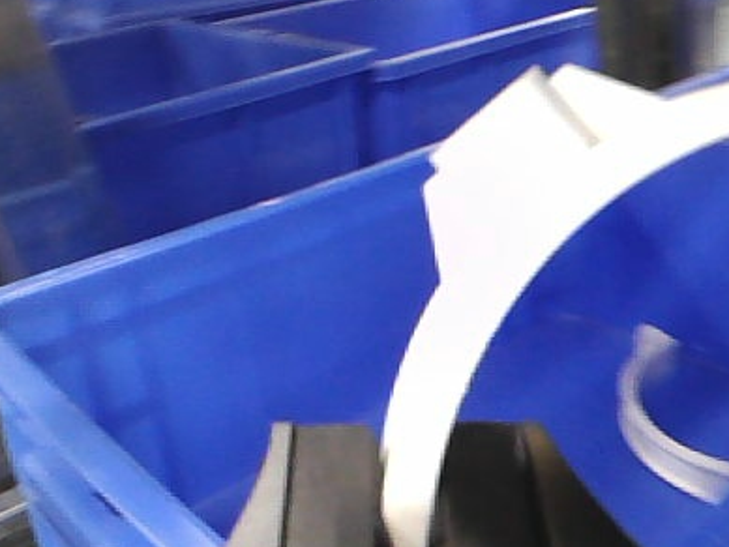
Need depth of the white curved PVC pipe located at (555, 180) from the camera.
Approx. 11.7 centimeters

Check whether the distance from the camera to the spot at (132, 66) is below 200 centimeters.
Yes

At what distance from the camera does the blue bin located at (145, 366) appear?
Approx. 49.0 centimeters

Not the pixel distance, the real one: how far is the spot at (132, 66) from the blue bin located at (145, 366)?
Approx. 68.4 centimeters

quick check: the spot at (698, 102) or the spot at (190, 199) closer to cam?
The spot at (698, 102)

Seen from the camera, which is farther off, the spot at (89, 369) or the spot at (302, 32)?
The spot at (302, 32)

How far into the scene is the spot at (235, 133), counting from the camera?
Approx. 79.7 centimeters

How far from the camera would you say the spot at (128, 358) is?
Approx. 48.3 centimeters

